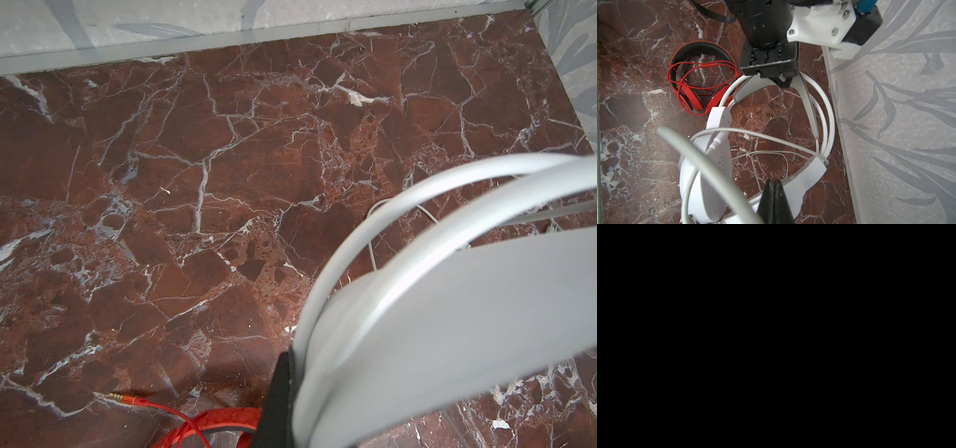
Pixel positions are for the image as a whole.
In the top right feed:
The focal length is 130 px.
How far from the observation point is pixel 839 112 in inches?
21.61

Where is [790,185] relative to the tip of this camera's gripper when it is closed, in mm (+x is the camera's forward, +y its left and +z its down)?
(41, -21, 22)

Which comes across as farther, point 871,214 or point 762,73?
point 871,214

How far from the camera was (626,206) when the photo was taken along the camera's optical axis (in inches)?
11.59

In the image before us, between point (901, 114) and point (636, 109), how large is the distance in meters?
0.718

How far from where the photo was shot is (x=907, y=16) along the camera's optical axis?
327 mm

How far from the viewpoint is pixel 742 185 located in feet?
1.241

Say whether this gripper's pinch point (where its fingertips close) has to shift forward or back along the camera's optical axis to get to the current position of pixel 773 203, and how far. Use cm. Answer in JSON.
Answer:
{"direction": "back", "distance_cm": 2.4}

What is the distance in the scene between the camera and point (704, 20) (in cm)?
40.8

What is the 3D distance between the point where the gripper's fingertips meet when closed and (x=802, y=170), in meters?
0.070

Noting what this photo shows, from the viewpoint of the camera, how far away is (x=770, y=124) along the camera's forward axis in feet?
1.413

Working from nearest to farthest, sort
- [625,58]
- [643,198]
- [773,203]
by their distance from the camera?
[773,203] < [643,198] < [625,58]

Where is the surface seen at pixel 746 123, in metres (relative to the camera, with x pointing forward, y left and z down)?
(0.406, 0.080, 0.034)

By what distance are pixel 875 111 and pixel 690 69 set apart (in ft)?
1.974

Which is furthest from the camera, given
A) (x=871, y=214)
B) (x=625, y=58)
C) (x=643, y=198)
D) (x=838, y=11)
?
(x=871, y=214)

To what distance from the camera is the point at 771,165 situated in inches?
16.23

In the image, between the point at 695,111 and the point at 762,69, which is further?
the point at 695,111

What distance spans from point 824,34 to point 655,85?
1.405 ft

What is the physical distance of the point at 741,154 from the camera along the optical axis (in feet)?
1.276

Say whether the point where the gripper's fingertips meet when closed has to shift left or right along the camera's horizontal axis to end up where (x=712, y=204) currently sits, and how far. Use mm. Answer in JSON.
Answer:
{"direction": "left", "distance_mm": 62}

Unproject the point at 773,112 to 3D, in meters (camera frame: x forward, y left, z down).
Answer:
(0.440, -0.007, 0.001)

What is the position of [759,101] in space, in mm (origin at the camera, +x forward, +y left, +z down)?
(429, 43, -37)

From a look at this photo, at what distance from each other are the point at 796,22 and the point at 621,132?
0.452 meters

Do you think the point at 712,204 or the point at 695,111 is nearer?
the point at 712,204

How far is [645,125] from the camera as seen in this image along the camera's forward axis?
0.326 metres

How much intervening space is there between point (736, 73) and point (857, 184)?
0.604 m

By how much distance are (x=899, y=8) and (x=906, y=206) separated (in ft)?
1.718
